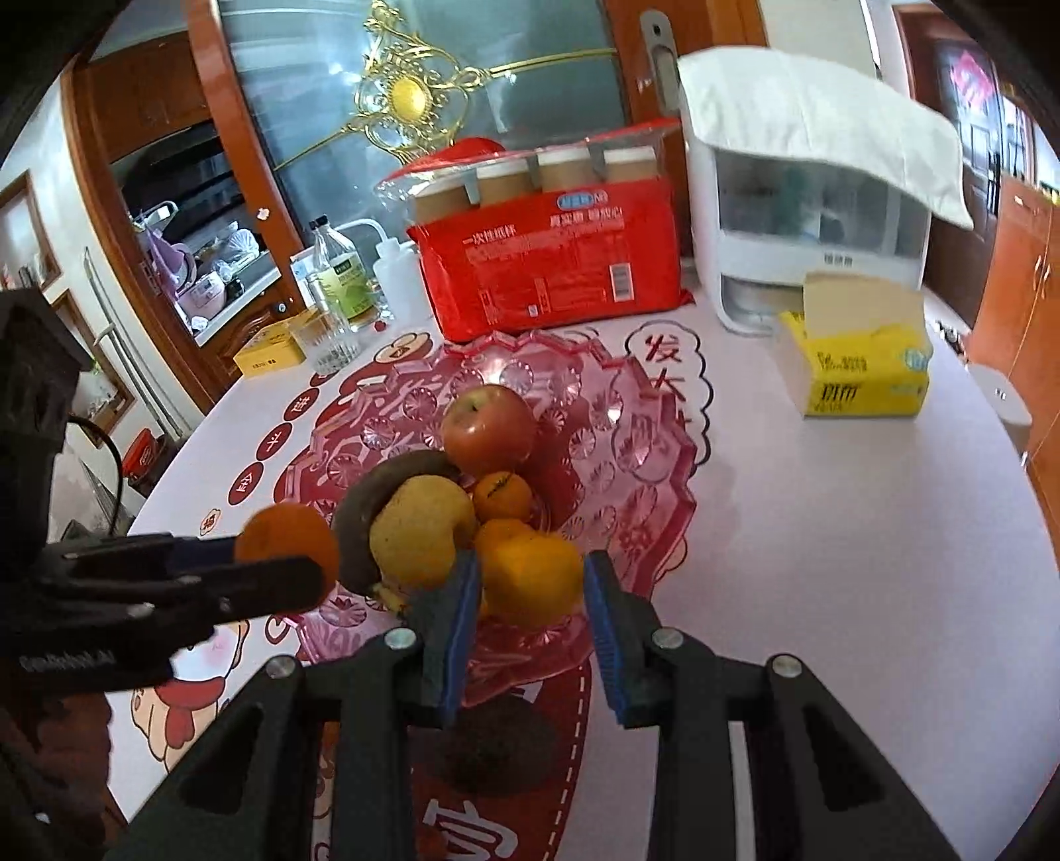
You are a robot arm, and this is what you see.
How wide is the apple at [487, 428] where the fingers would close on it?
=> 6.5 centimetres.
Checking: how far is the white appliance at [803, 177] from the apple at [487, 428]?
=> 34.8 centimetres.
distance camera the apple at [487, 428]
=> 26.4 centimetres.
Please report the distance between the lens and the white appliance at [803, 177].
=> 22.7 centimetres.
